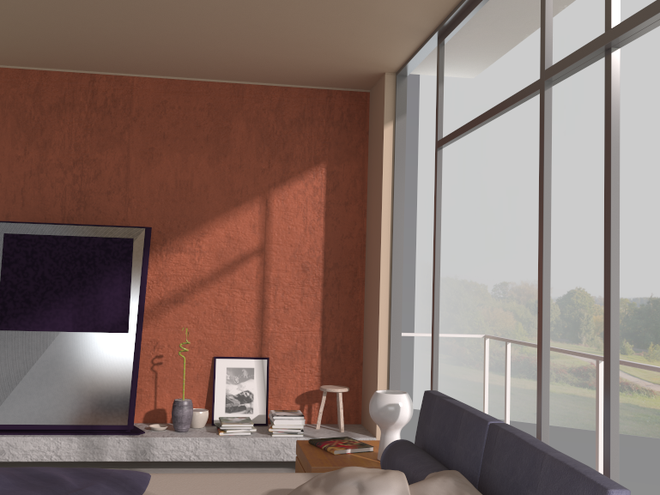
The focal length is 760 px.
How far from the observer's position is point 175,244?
6327 mm

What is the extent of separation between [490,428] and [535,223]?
20.4m

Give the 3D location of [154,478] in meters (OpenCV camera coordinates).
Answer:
(-0.77, 1.01, 3.35)

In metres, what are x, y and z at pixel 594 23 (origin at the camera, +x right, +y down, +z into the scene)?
(7.60, -6.44, 21.90)

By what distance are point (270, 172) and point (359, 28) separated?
70.3 inches

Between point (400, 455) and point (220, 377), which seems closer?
point (400, 455)

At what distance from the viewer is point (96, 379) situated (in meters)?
5.73

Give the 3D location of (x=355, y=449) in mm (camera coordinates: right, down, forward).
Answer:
(134, 1059, 4025)

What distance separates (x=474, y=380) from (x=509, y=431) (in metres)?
21.1

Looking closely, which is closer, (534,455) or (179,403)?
(534,455)

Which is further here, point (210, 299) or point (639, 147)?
point (639, 147)

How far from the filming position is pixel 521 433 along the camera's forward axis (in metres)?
2.60

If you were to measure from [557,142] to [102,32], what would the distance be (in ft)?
62.1

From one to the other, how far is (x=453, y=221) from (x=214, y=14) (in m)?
19.4

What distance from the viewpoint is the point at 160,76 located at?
637cm

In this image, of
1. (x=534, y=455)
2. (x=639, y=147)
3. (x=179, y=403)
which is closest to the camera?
(x=534, y=455)

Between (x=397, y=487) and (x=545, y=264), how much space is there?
51.1 inches

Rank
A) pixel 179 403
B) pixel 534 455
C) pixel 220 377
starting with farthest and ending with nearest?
pixel 220 377, pixel 179 403, pixel 534 455

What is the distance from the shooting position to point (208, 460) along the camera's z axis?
5.73m

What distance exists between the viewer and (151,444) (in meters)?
5.66

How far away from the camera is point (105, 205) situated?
6.25 meters

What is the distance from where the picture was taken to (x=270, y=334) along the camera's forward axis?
6.42 meters

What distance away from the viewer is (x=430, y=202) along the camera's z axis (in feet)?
79.2
